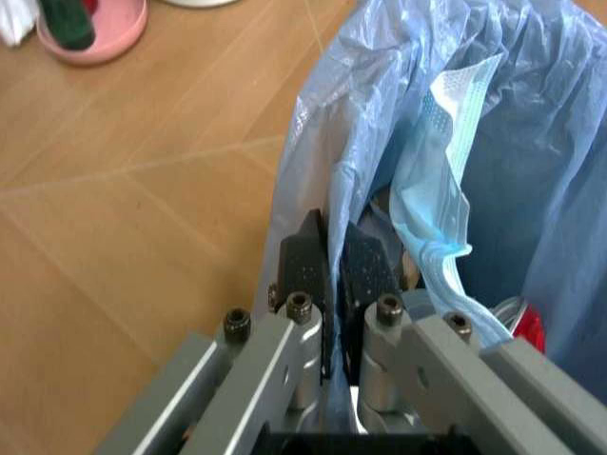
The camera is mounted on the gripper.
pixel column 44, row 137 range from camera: 0.51 metres
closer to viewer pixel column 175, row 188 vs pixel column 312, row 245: pixel column 312, row 245
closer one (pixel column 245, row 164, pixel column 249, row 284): pixel column 249, row 284
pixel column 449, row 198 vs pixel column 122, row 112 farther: pixel column 122, row 112
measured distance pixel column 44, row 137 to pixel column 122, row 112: 0.13 metres
